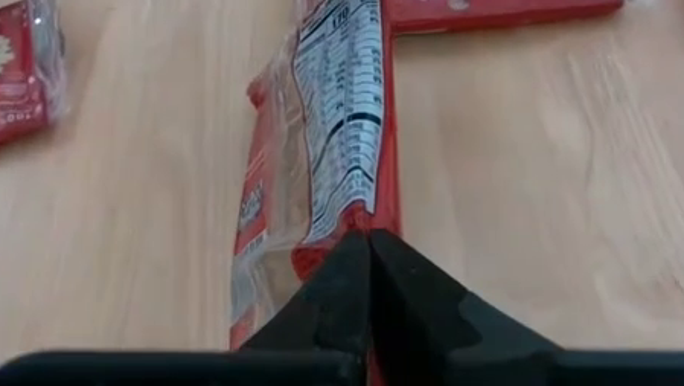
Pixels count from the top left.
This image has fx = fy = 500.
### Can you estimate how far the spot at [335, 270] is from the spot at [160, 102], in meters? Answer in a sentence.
The spot at [335, 270] lies at a distance from the spot at [160, 102] of about 0.20 m.

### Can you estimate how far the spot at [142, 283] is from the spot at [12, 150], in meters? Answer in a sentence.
The spot at [142, 283] lies at a distance from the spot at [12, 150] of about 0.11 m.

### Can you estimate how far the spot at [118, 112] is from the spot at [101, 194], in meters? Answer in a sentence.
The spot at [118, 112] lies at a distance from the spot at [101, 194] of about 0.05 m.

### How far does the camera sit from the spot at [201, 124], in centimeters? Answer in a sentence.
Along the camera's viewing axis, the spot at [201, 124] is 24 cm out.

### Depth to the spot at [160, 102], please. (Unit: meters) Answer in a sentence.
The distance between the lens and the spot at [160, 102] is 0.25 m.

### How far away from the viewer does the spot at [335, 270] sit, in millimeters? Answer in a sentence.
Seen from the camera, the spot at [335, 270] lies at a depth of 83 mm.

